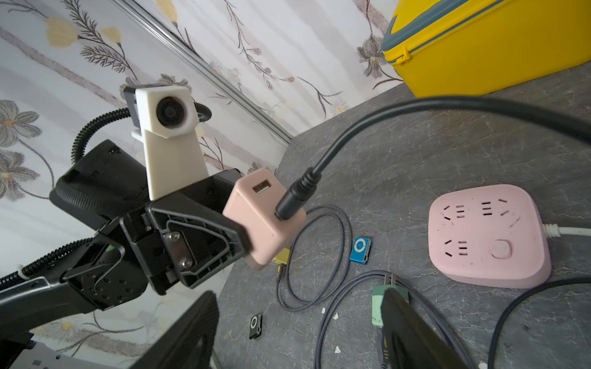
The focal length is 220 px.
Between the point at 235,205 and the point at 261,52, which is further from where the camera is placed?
the point at 261,52

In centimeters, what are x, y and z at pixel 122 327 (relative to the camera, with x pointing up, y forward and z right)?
(-38.7, 64.4, -50.3)

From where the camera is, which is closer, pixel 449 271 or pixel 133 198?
pixel 133 198

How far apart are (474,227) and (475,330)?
0.097 m

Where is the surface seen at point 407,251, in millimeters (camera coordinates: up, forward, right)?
(-89, 318, 162)

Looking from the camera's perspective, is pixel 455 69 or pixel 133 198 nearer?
pixel 133 198

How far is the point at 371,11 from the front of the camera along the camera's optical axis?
0.471m

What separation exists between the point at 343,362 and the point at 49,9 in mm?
1050

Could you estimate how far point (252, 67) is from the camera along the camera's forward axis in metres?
0.737

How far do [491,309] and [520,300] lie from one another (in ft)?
0.084

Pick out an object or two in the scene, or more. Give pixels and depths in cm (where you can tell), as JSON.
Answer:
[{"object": "pink charger", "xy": [263, 219], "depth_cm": 11.8}, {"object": "black cable", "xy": [350, 132]}]

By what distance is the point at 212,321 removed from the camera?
0.097m

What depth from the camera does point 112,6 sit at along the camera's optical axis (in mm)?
671

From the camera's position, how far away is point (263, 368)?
0.425 meters

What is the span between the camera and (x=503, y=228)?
0.731 ft

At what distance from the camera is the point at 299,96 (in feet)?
2.501

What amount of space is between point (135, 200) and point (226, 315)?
54.1 centimetres

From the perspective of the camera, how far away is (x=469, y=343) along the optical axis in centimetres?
22.6
